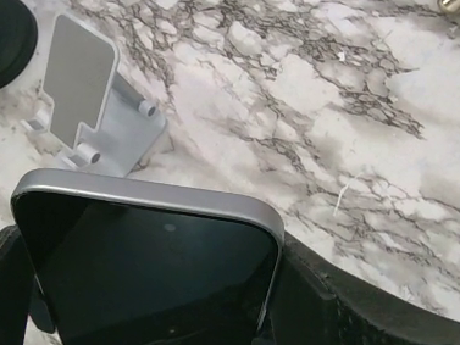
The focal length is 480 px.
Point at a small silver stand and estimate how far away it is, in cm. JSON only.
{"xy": [81, 82], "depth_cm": 33.6}
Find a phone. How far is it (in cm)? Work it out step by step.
Location: (154, 271)
Edge pixels: (36, 276), (265, 314)
Apparent size = sqrt((265 - 36)^2 + (314 - 276)^2) = 232 px
True size ≈ 6.6 cm
Distance = focal length * true size / apparent size = 480 * 6.6 / 232 = 13.7 cm
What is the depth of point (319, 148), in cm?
37.6
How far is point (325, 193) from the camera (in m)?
0.36
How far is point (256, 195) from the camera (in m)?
0.38
